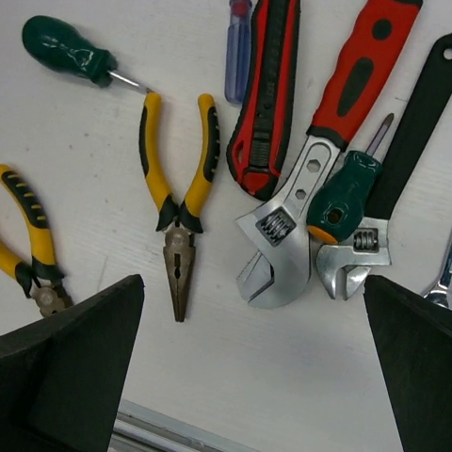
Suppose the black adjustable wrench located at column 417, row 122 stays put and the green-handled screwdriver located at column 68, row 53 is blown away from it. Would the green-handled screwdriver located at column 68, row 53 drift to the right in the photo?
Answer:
no
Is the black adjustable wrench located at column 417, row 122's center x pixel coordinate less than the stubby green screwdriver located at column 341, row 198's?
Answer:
no
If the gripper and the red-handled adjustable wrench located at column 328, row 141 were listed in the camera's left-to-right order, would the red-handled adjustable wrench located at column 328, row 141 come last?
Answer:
yes
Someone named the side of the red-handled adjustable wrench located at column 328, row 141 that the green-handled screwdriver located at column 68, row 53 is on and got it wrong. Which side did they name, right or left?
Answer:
right
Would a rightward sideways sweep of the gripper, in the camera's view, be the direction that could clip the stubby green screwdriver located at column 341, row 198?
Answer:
yes
